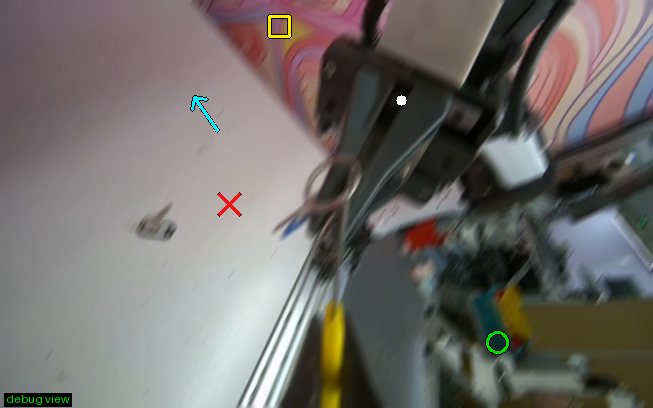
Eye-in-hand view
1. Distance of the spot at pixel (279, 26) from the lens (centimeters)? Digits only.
64.5
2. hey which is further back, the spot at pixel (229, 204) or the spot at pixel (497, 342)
spot at pixel (497, 342)
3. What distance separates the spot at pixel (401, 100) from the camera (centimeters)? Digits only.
11.4
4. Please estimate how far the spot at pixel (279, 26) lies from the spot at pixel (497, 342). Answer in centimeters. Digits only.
144.6
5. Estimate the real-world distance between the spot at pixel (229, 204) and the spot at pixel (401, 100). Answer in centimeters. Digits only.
43.8
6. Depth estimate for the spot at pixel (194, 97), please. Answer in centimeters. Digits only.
51.2
